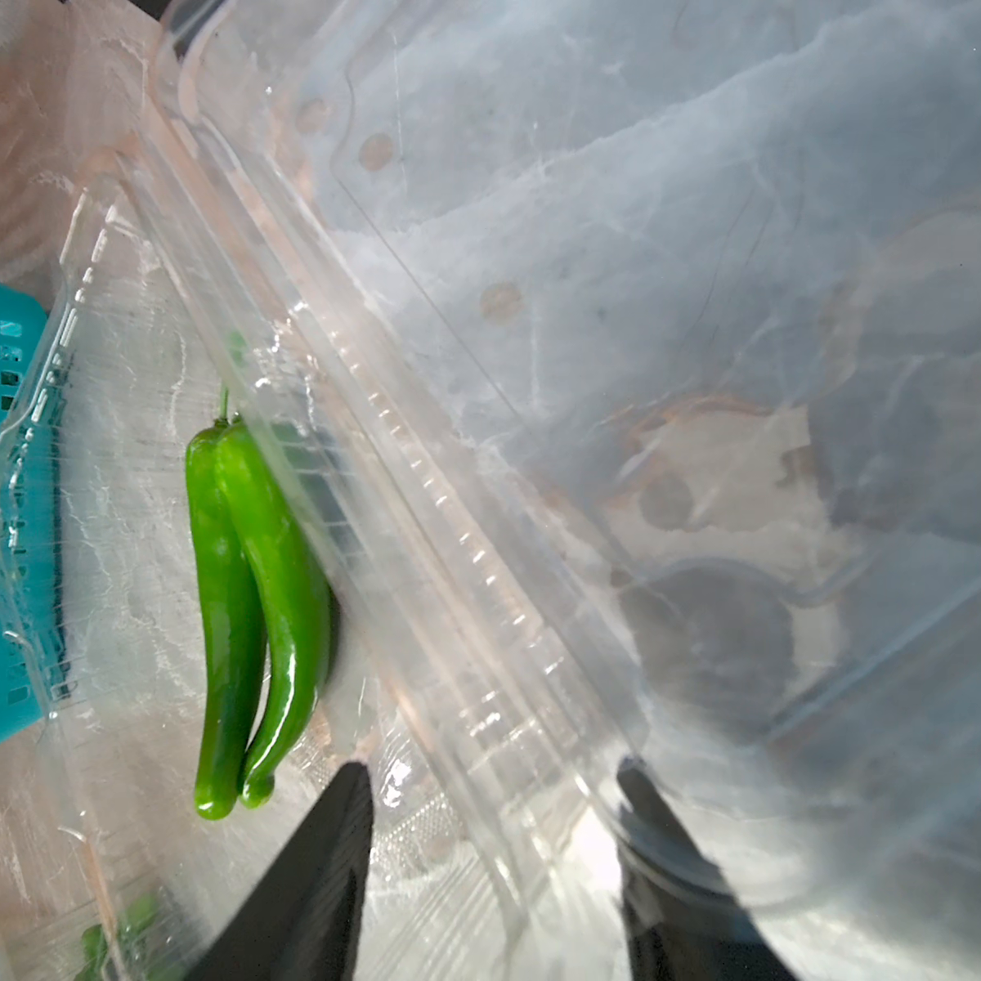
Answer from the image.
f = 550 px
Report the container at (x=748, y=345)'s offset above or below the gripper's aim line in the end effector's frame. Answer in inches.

In the end effector's frame, the vertical correction needed to align with the container at (x=748, y=345) is 2.5 in up.

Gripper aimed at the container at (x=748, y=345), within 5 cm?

no

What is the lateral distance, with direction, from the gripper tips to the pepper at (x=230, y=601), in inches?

The horizontal offset in the image from the tool tip to the pepper at (x=230, y=601) is 3.0 in left.

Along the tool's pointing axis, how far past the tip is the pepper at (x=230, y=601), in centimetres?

Projected onto the approach axis, the distance from the fingertips to the pepper at (x=230, y=601) comes to 6.6 cm.

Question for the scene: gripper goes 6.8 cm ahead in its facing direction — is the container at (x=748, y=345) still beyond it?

no

